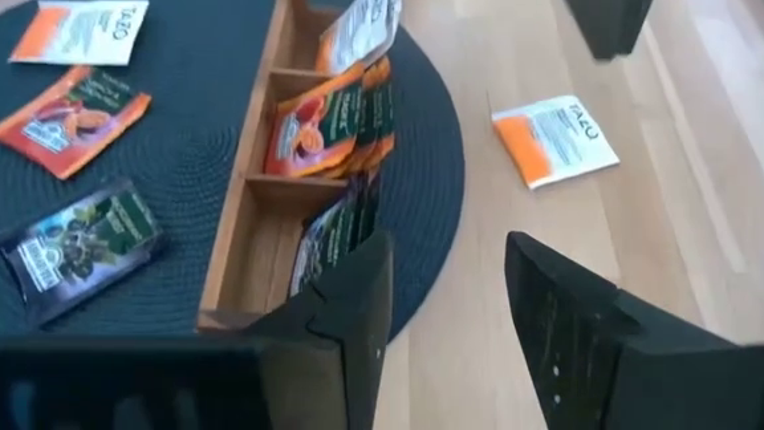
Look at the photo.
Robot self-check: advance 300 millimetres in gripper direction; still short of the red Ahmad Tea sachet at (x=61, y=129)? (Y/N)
N

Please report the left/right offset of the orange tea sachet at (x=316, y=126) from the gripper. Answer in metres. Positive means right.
-0.065

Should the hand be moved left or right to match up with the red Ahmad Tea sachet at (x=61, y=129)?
left

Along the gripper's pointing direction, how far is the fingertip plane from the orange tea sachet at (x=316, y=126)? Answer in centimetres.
15.1

